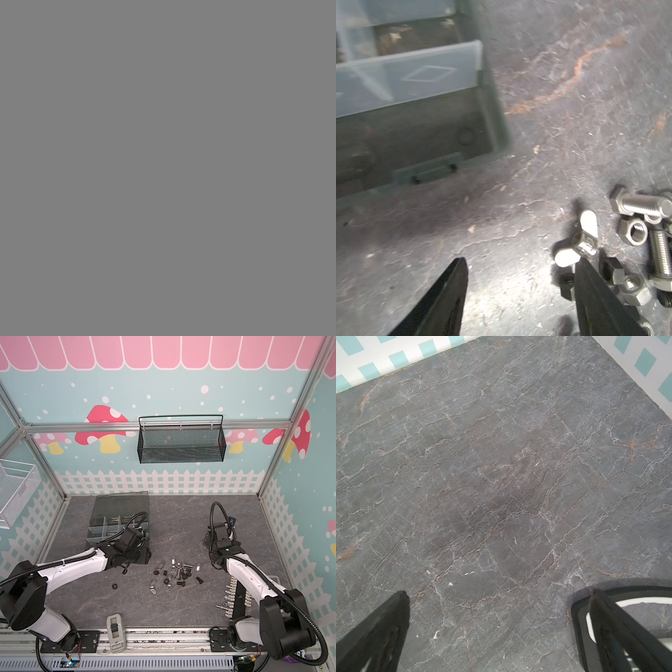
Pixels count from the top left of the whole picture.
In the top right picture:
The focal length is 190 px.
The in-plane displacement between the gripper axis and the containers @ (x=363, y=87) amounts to 9.5 cm to the left and 7.5 cm up.
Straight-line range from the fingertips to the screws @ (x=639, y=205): 12.9 cm.
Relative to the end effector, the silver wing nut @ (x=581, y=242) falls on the right.
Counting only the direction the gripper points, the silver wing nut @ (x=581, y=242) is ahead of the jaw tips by 5.7 cm.
